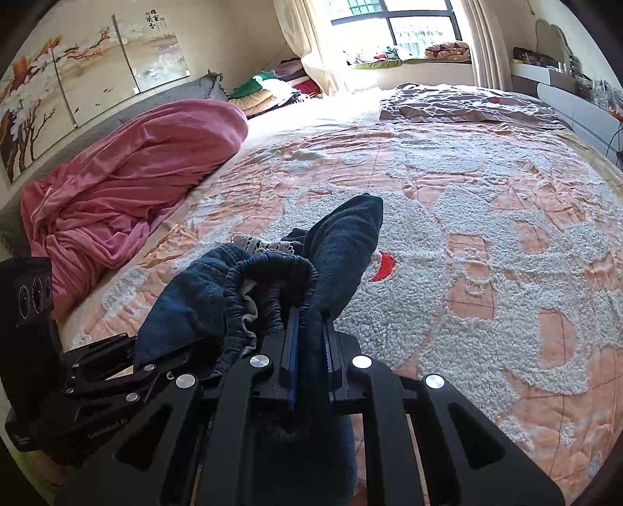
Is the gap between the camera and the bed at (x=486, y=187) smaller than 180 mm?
No
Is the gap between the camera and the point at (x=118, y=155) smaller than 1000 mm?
Yes
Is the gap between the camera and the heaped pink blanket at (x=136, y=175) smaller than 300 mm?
No
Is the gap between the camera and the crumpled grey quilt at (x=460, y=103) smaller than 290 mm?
No
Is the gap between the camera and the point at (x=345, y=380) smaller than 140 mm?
Yes
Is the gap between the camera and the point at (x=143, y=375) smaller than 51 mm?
No
